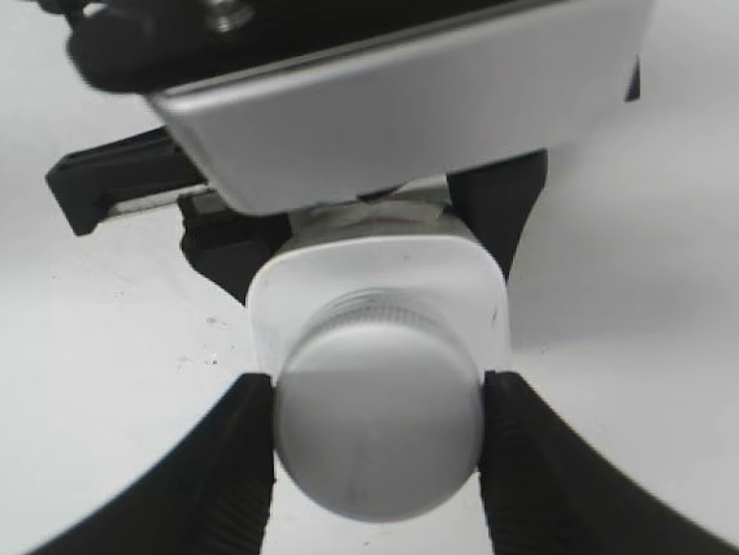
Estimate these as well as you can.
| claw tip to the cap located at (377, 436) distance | 0.5 inches |
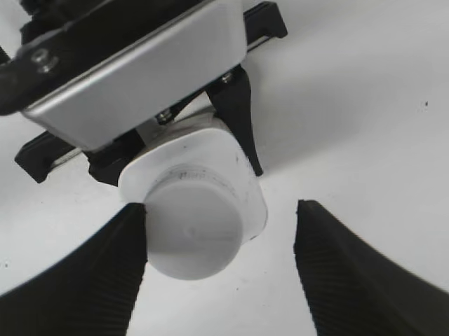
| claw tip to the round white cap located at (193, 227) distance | 0.4 inches |
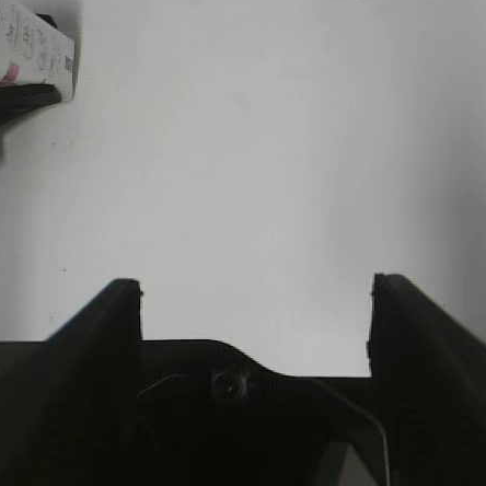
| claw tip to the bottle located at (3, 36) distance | 12.9 inches |
